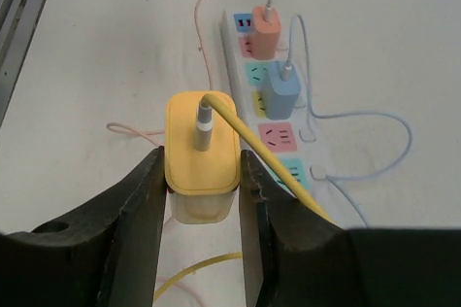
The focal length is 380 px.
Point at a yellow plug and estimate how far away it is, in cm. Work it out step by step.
Pixel: (201, 177)
Endpoints: (165, 157), (239, 157)
Span in the image = 239 - 165 = 74 px
Physical span ≈ 2.6 cm
Depth = focal length · physical span / span in the image = 380 · 2.6 / 74 = 13.4 cm
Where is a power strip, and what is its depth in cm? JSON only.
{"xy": [298, 143], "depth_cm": 37.1}
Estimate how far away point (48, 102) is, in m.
0.414
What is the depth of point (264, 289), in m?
0.079
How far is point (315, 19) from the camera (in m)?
0.530
